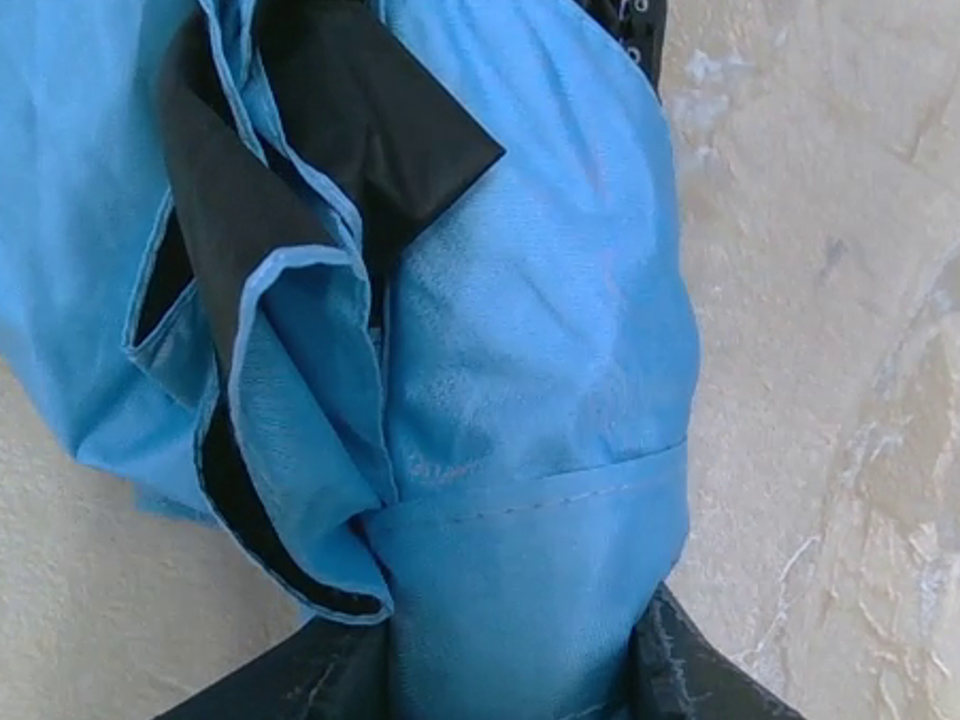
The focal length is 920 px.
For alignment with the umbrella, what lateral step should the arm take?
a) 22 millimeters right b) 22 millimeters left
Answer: b) 22 millimeters left
